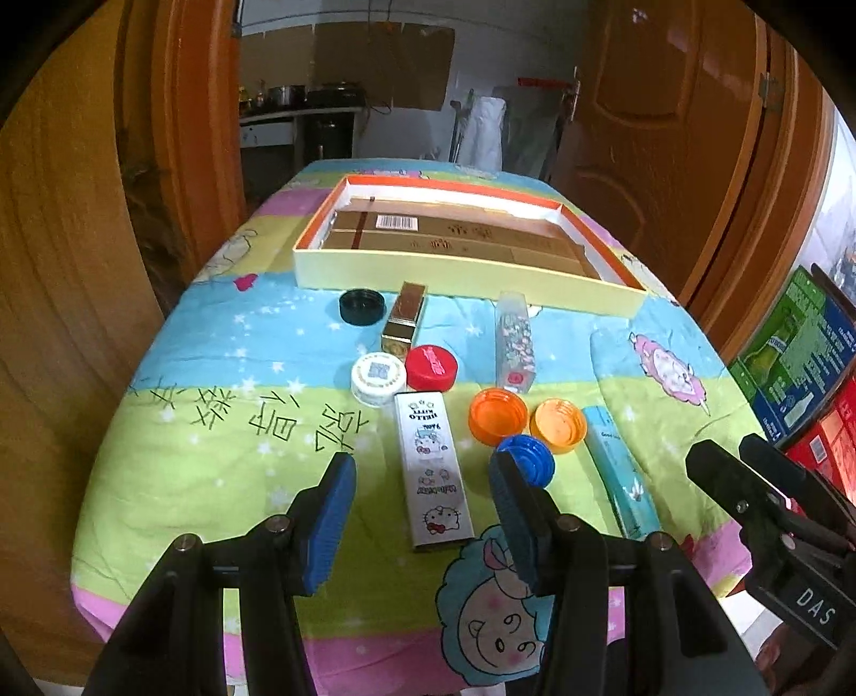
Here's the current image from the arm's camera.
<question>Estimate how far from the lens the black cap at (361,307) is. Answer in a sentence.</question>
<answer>The z-distance from the camera to the black cap at (361,307) is 21.0 cm.</answer>
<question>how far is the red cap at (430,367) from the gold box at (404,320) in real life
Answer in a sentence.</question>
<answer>The straight-line distance between the gold box at (404,320) and the red cap at (430,367) is 3.6 cm.</answer>
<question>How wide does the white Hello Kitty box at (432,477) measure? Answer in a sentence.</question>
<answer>Edge to edge, the white Hello Kitty box at (432,477) spans 2.5 cm.</answer>
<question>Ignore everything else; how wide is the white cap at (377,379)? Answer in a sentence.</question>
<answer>To grasp the white cap at (377,379), the gripper must open about 2.9 cm.</answer>
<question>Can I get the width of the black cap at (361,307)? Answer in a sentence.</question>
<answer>Measured across, the black cap at (361,307) comes to 3.1 cm.</answer>
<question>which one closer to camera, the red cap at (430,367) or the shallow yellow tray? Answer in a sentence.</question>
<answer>Weighing the red cap at (430,367) against the shallow yellow tray for camera distance, the nearer is the red cap.</answer>
